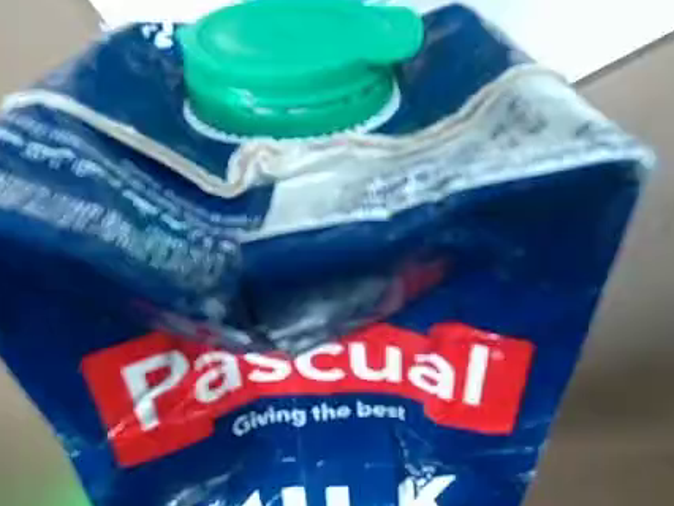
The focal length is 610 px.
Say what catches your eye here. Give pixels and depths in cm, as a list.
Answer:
- green cap [296, 65]: 8.3 cm
- blue milk carton [326, 377]: 7.6 cm

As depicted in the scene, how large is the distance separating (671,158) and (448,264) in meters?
0.28

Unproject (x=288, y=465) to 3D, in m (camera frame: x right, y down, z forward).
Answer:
(-0.006, 0.028, 0.080)

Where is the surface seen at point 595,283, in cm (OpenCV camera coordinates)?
(3.0, 0.4, 6.9)

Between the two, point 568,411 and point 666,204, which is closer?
point 666,204

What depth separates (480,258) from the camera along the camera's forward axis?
68 mm

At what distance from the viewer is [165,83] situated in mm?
90

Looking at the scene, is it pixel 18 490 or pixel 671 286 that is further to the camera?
pixel 18 490

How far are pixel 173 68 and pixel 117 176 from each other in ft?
0.10

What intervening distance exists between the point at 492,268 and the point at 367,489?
1.39 inches

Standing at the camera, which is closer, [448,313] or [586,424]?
[448,313]

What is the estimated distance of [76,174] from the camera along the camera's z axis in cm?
6.7

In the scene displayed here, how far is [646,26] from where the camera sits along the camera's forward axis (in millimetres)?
263

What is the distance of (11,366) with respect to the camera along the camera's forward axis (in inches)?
2.67

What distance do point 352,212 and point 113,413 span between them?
0.04 metres

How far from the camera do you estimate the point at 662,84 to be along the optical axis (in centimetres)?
27.9

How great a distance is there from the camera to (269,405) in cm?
7.6

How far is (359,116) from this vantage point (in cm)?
8.3
